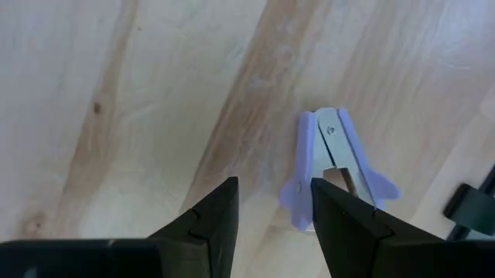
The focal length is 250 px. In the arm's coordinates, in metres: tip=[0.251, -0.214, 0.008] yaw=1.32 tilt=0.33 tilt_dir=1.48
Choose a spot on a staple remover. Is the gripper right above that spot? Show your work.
Staple remover: pixel (333, 164)
Spot straight below the gripper: (264, 177)
Offset right in the picture ≈ 0.028 m
Offset up in the picture ≈ 0.008 m
Picture right, in the arm's axes = (cos(yaw), sin(yaw)) = (cos(1.32), sin(1.32)) = (0.248, 0.969)
Picture up, in the arm's axes = (-sin(yaw), cos(yaw)) = (-0.969, 0.248)
Move = offset right × picture right + offset up × picture up = 0.028 × (0.248, 0.969) + 0.008 × (-0.969, 0.248) = (-0.001, 0.029) m
Target = tip + move = (0.251, -0.214) + (-0.001, 0.029) = (0.250, -0.185) m
Distance to move = √((-0.001)² + 0.029²) = 0.029 m
Lined up (within 0.02 m)? 0.029 ≥ 0.02, so no
